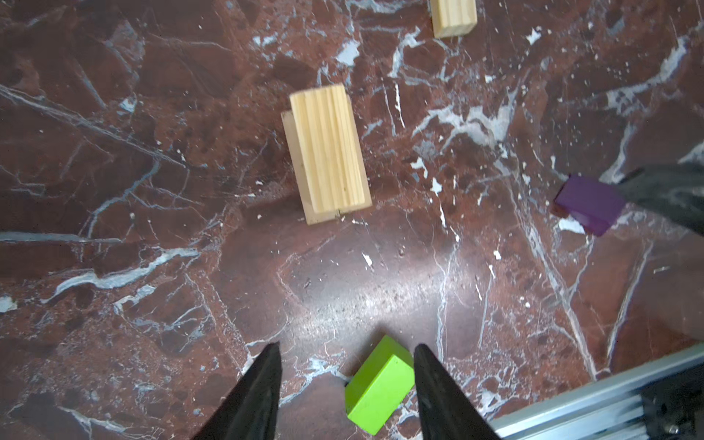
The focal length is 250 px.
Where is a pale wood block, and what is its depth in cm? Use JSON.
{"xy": [446, 15], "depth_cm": 18.7}
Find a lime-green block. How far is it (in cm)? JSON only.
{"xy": [380, 385], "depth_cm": 19.5}
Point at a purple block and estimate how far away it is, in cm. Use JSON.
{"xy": [590, 199], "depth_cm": 21.1}
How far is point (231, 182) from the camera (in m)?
0.201
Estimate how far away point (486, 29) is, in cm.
20.5
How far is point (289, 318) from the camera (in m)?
0.215
